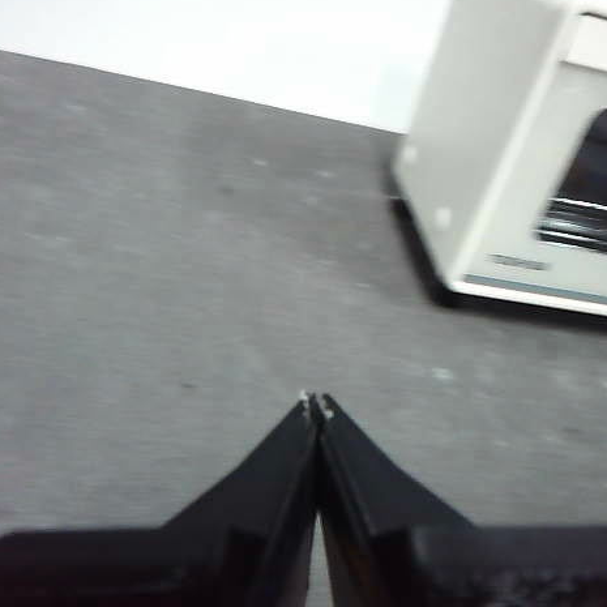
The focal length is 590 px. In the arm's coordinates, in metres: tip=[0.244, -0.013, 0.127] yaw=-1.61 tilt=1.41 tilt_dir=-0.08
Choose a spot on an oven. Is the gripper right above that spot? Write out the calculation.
Oven: at (581, 176)
Where the gripper would land: below the picture
Offset right in the picture ~ 0.157 m
Offset up in the picture ~ 0.247 m
Picture right, in the arm's axes = (cos(yaw), sin(yaw)) = (cos(-1.61), sin(-1.61)) = (-0.039, -0.999)
Picture up, in the arm's axes = (-sin(yaw), cos(yaw)) = (0.999, -0.039)
Move = offset right * picture right + offset up * picture up = 0.157 * (-0.039, -0.999) + 0.247 * (0.999, -0.039) = (0.241, -0.166) m
Target = tip + move = (0.244, -0.013) + (0.241, -0.166) = (0.485, -0.179) m
Distance to move = sqrt(0.241**2 + (-0.166)**2) = 0.293 m
Lined up (within 0.02 m)? 0.293 >= 0.02, so no
